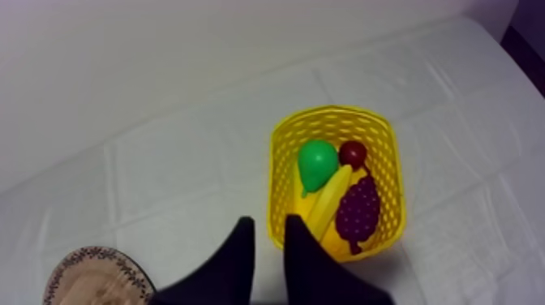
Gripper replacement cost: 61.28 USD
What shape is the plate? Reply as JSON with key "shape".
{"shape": "round"}
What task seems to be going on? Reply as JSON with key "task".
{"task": "moving fruit between the basket and the plate"}
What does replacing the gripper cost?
Replacing the gripper costs 61.28 USD.
Pixel (311, 132) is how far from the camera? Use centimetres.
49.0cm
Which sits in front relative to the camera, pixel (500, 37) or the pear seen at (316, 162)?
The pear seen at (316, 162)
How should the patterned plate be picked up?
Grip its rim gently
